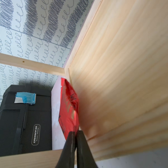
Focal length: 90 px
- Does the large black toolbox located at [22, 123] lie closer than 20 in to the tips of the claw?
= Yes
